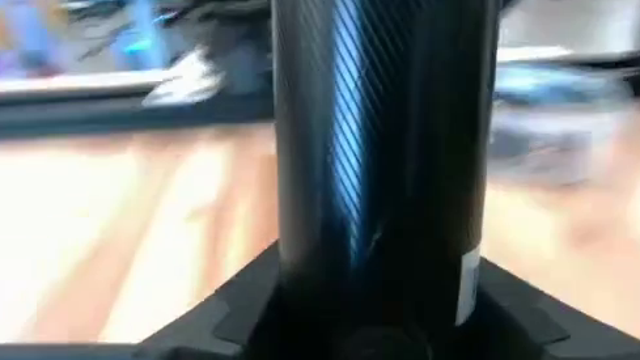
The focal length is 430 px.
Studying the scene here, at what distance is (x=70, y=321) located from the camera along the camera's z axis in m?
0.198

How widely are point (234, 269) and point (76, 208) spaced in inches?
5.38

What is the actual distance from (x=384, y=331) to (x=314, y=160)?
3.1 cm

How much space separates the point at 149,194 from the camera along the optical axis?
11.71 inches

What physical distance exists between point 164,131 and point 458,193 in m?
0.366

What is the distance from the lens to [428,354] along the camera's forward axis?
7.2 centimetres

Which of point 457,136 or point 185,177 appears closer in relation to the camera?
point 457,136

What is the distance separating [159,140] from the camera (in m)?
0.376

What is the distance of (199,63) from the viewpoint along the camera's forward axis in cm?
33.4

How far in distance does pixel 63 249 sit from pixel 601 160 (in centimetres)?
36.2

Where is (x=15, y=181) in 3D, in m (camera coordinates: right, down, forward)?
(-0.236, 0.001, 0.326)

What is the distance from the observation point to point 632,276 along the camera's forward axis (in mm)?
202

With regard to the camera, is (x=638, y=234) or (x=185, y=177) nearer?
(x=638, y=234)

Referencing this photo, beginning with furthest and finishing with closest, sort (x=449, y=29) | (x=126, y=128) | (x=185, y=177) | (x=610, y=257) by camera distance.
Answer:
(x=126, y=128) > (x=185, y=177) > (x=610, y=257) > (x=449, y=29)

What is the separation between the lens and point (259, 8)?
0.303 meters

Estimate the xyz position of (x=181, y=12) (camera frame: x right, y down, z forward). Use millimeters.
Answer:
(-97, -117, 297)

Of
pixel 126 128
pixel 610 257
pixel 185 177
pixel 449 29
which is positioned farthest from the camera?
pixel 126 128

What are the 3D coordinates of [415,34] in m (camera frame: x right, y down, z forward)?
(0.014, -0.021, 0.061)

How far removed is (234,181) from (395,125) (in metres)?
0.255

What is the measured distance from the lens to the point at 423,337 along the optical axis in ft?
0.233

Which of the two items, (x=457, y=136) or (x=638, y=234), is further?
(x=638, y=234)

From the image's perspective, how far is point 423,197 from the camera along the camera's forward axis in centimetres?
6.6

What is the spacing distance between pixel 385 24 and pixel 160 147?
13.32 inches
